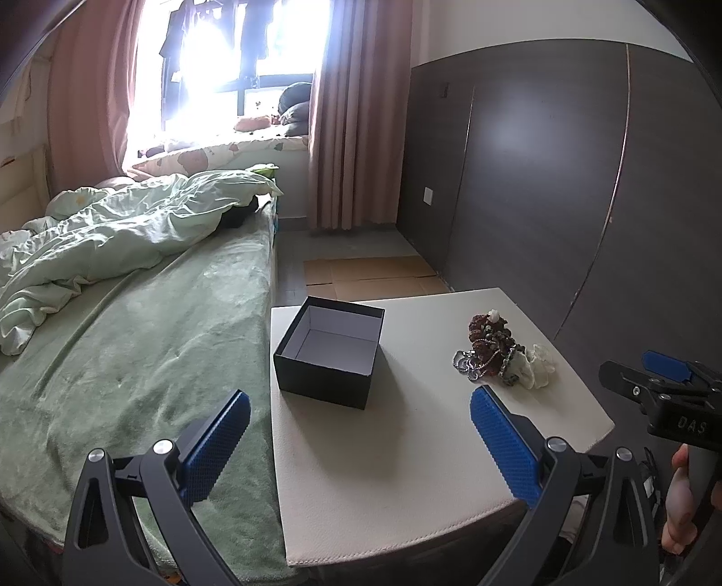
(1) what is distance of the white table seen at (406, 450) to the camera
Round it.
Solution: 0.26 metres
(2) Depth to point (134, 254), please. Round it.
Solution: 0.48 metres
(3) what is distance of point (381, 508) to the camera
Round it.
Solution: 0.21 metres
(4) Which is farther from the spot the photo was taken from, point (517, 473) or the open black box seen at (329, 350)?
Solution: the open black box seen at (329, 350)
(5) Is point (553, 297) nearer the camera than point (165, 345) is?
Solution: no
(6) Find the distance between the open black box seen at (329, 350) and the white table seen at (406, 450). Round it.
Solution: 0.17 metres
